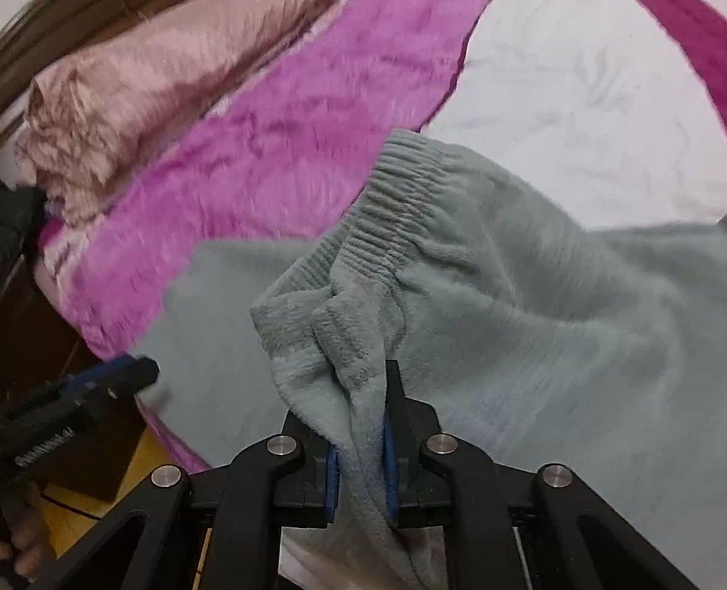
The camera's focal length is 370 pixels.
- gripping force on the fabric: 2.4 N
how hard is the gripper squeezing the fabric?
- with 2.4 N of force
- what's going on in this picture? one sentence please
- a black gripper is pinching the gathered edge of a grey-green piece of clothing that's spread over a bed with pink and white covers, while part of another black gripper shows at the left.
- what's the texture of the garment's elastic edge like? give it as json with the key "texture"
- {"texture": "ribbed and gathered"}
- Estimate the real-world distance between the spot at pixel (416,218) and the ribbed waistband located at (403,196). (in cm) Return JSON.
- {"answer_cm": 0.9}
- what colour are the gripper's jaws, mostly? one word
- black
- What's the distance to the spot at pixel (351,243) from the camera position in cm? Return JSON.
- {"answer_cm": 13.3}
